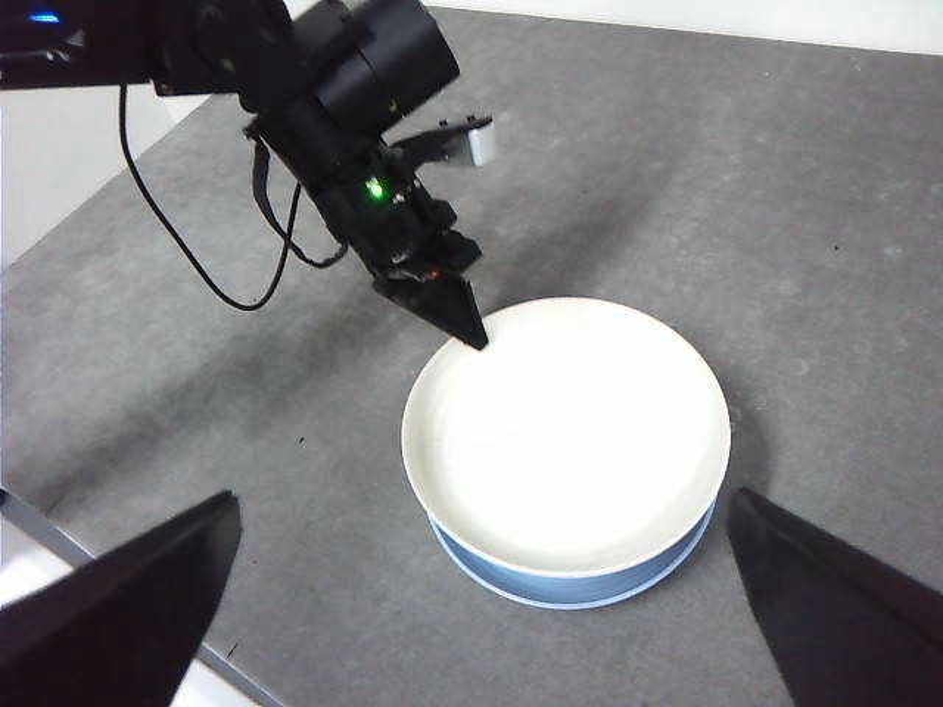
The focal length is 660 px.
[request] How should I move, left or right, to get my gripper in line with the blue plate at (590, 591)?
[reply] right
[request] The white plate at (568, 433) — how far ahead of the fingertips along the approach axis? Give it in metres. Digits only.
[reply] 0.280
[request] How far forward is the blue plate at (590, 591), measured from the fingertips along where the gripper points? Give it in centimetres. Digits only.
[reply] 21.2
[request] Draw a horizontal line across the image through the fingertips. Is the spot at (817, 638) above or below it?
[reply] below
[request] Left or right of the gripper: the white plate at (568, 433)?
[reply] right
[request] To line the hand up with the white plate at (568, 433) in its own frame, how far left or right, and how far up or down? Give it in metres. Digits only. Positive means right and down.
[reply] (0.055, 0.135)
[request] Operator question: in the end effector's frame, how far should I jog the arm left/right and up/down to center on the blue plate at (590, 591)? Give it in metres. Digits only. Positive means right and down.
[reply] (0.063, 0.203)
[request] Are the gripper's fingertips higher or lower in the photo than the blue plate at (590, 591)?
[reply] higher
